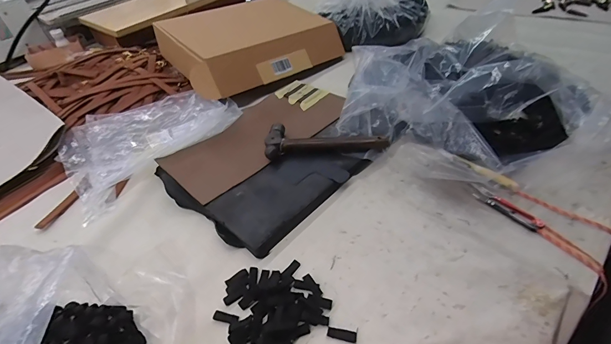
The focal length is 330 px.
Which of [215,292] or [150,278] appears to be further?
[215,292]

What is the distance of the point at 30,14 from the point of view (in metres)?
1.124

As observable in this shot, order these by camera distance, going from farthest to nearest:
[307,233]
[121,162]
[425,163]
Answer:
1. [121,162]
2. [425,163]
3. [307,233]

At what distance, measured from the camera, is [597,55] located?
0.746 metres

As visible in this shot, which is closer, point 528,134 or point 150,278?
point 150,278

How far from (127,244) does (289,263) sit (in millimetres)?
236

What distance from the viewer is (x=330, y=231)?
1.462 ft

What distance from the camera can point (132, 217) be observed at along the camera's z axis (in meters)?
0.509

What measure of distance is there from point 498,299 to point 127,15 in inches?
55.77

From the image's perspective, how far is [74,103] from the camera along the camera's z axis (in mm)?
724

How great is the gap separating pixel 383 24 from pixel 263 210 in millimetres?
647

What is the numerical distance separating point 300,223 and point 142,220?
0.241 metres

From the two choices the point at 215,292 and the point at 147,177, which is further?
the point at 147,177

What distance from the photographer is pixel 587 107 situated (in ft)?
1.834

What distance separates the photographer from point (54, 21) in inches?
44.95

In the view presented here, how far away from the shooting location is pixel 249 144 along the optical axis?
1.994ft

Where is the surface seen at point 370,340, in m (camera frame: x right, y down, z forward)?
(0.065, 0.171, 0.337)

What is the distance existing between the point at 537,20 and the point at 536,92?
51.6 centimetres

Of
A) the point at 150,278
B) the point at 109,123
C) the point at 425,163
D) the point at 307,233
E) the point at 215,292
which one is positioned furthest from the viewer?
the point at 109,123

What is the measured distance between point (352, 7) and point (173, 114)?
1.862ft

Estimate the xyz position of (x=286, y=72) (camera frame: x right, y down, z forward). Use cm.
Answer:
(-4.3, -22.7, 76.4)

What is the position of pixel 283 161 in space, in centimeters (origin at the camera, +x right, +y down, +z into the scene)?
(-3.6, -1.7, 54.0)

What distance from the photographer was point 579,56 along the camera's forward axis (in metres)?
0.727
